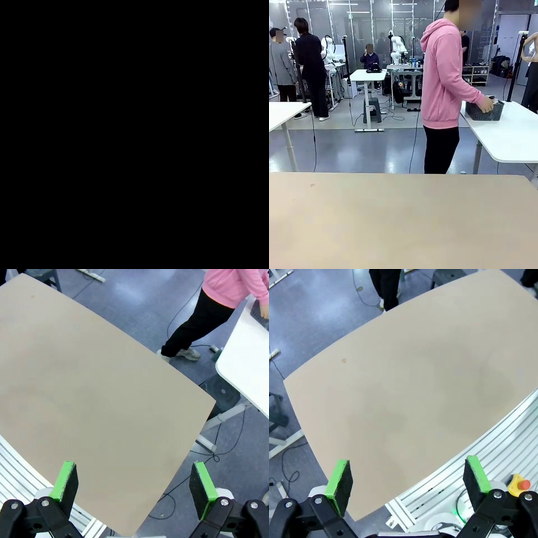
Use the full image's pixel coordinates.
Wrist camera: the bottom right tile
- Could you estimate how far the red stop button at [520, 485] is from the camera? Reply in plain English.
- It's roughly 59.8 centimetres from the lens.
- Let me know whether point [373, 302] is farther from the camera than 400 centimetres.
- no
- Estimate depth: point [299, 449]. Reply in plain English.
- Estimated at 153.8 centimetres.
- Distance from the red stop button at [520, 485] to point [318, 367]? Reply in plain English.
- 86.3 centimetres
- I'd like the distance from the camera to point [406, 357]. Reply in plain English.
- Roughly 70.9 centimetres.
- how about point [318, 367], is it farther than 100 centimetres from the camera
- no
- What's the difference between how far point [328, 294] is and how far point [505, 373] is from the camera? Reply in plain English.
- 140.6 centimetres.
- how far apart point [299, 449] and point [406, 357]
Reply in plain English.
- Just about 132.8 centimetres.
